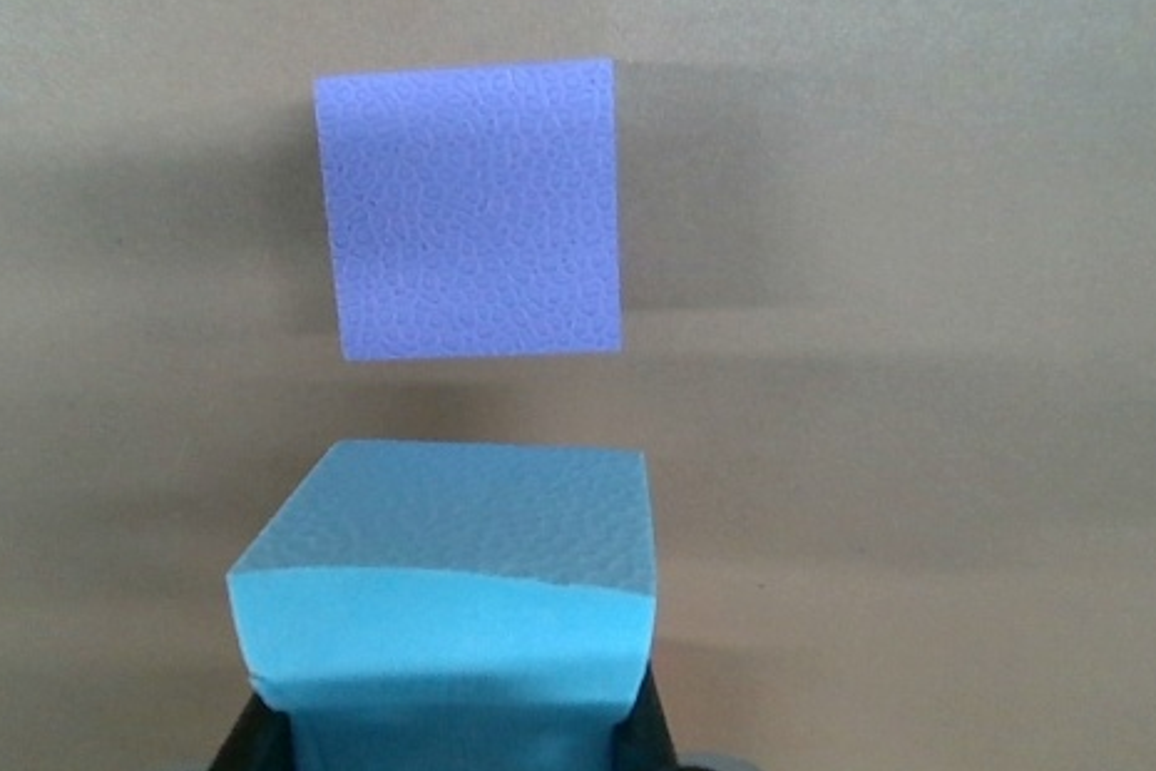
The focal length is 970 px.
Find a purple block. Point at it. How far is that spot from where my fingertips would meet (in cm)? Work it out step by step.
Where the fingertips would meet: pixel (460, 712), depth ≈ 16.4 cm
Purple block: pixel (471, 177), depth ≈ 19.1 cm
Forward = object depth - fingertip depth = 19.1 - 16.4 = 2.7 cm
Right of the fingertips ≈ 0.0 cm
Down from the fingertips ≈ -9.6 cm
Distance = √(forward² + right² + down²) = √(2.7² + 0.0² + (-9.6)²) = 10.0 cm
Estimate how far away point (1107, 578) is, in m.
0.271
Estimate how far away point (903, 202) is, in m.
0.245
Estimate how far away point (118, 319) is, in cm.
27.4
